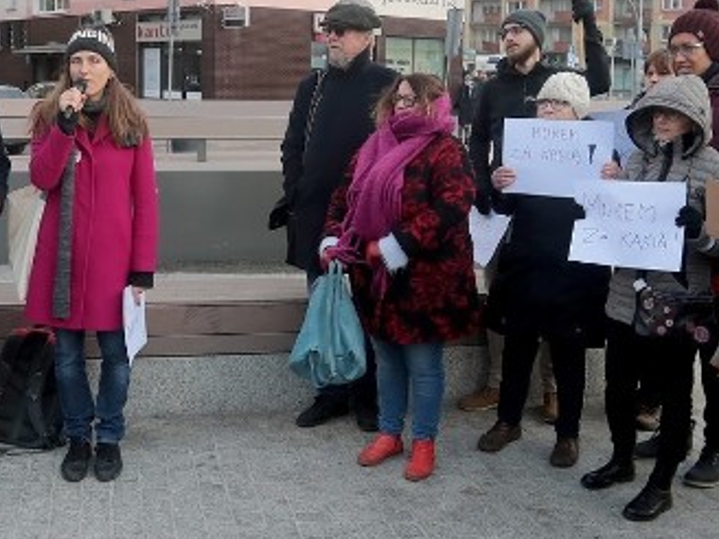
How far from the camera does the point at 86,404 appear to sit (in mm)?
4744

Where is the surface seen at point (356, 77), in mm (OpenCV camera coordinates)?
(-22, -997, 5177)

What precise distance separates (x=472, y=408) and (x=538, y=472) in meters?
0.91

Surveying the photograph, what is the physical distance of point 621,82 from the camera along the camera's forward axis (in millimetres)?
59851

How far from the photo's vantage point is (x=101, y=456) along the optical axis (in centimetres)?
470

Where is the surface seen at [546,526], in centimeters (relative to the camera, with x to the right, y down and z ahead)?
(76, 105, 440)

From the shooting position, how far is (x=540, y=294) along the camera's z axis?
489 cm

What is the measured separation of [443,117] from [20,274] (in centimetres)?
307

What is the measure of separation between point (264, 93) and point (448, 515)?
3174 cm

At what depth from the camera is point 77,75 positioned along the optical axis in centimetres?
438

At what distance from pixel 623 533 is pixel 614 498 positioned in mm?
358

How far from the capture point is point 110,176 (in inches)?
176

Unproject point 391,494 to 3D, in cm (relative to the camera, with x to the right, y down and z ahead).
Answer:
(13, 99, 466)

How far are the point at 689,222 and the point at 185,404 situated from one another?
2793mm

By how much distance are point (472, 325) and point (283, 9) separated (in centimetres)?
3158

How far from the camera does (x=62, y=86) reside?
4.48 meters

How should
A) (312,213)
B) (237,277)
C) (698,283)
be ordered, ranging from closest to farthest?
(698,283)
(312,213)
(237,277)

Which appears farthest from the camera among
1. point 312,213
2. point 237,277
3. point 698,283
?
point 237,277

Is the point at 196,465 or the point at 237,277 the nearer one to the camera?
the point at 196,465

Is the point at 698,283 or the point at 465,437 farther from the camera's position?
the point at 465,437

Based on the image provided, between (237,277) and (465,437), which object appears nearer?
(465,437)

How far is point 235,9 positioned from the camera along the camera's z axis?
1228 inches

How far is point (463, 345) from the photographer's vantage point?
5.90 metres
